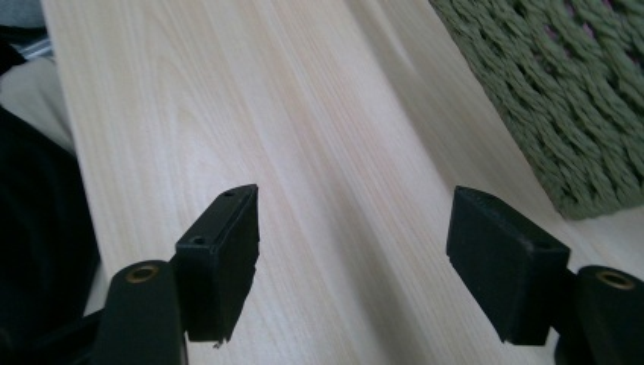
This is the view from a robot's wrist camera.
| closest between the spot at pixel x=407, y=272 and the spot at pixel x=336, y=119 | spot at pixel x=407, y=272 |
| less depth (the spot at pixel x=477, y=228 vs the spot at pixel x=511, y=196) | spot at pixel x=477, y=228 |
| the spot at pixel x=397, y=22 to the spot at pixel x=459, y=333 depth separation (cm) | 5 |
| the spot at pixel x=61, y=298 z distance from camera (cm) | 25 |
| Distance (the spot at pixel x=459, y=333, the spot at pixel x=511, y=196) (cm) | 7 |
